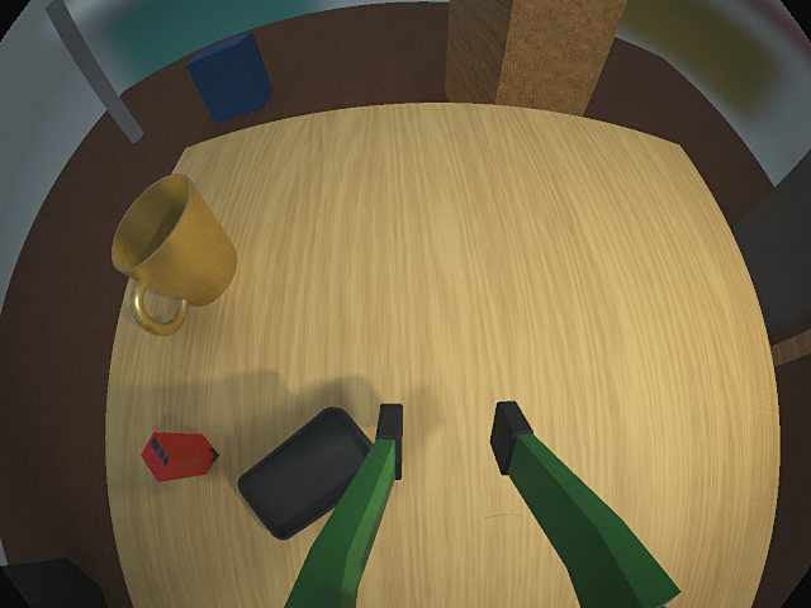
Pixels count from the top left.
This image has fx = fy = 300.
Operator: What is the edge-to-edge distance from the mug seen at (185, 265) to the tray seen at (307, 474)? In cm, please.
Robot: 11
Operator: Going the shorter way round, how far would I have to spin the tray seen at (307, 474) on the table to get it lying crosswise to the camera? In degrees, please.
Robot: 42
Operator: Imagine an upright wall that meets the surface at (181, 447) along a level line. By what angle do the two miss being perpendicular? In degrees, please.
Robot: 90
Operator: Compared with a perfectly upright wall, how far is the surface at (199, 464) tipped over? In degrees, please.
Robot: 0
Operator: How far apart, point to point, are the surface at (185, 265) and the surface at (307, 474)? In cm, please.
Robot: 16
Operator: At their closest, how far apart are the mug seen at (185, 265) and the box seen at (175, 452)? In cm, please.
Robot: 7
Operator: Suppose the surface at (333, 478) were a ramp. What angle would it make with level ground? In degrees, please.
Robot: 0
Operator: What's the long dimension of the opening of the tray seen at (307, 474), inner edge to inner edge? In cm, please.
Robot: 9
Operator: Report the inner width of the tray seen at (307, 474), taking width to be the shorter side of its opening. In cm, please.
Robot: 5
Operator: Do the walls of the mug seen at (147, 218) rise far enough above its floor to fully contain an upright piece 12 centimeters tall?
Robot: Nope
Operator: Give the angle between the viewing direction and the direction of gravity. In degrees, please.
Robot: 21
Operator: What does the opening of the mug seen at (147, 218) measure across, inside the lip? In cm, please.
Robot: 8
